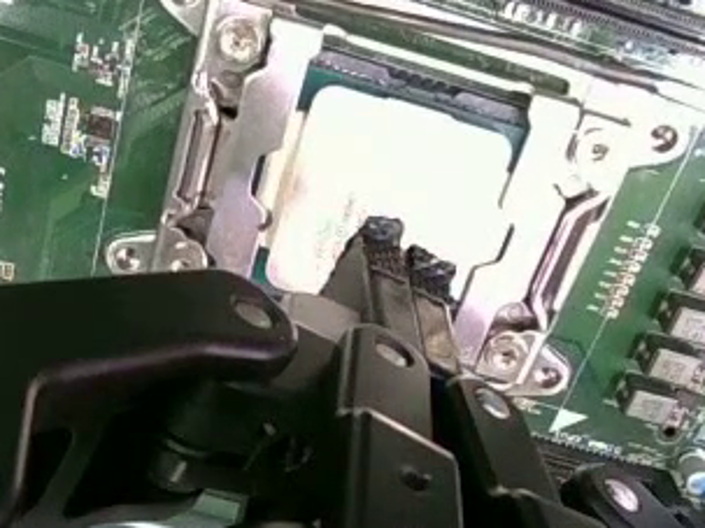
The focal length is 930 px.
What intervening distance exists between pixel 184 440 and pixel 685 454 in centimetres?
14.4

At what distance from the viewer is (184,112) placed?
0.582 ft

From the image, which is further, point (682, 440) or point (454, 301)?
point (682, 440)

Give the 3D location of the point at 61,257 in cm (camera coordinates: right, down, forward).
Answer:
(-6.2, -0.1, 19.5)

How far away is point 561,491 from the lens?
119 millimetres

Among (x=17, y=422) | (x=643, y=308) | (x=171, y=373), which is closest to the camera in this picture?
(x=17, y=422)

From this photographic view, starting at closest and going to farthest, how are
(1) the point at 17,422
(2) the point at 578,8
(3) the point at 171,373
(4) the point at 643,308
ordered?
(1) the point at 17,422, (3) the point at 171,373, (2) the point at 578,8, (4) the point at 643,308

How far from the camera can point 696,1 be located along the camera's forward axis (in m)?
0.169

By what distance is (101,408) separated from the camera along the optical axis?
9.3 centimetres

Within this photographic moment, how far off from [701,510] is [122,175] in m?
0.147

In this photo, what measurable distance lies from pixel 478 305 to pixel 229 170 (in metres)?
0.057

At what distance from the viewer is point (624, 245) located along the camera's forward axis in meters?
0.190

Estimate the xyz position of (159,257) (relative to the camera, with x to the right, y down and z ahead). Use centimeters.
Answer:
(-4.0, -0.1, 19.0)

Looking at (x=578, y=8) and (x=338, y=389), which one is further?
(x=578, y=8)

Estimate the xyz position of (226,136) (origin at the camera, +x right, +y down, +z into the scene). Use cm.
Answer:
(-2.4, -2.4, 17.7)

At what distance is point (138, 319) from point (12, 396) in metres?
0.021

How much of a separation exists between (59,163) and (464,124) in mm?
80

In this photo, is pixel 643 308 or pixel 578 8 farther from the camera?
pixel 643 308

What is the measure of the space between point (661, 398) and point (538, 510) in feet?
0.361

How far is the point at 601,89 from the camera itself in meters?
0.176

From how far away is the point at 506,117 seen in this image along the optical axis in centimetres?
17.7

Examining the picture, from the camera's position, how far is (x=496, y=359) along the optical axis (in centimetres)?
19.6

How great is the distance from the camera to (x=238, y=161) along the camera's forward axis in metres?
0.178
